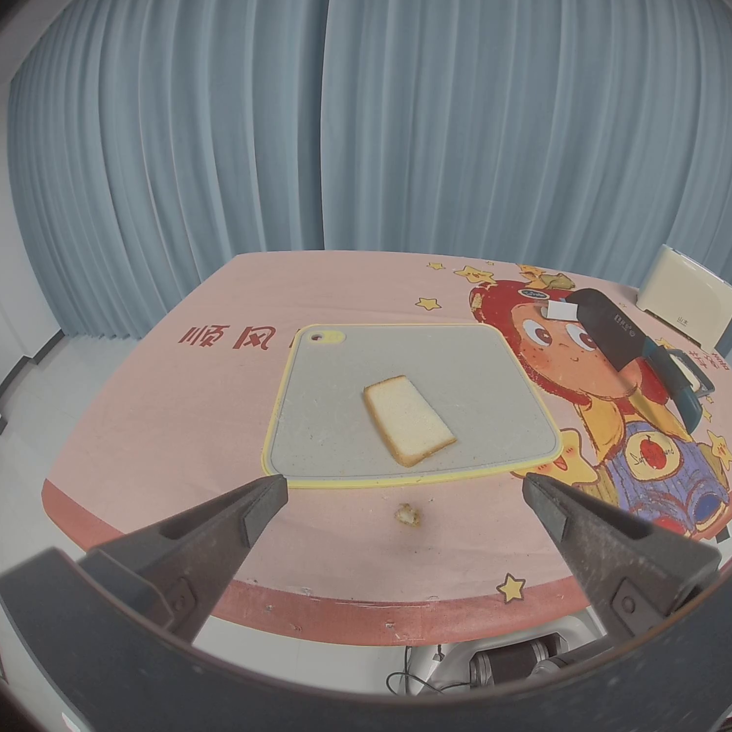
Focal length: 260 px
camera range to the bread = 19.9 cm
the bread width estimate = 4.8 cm
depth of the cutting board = 19.8 cm
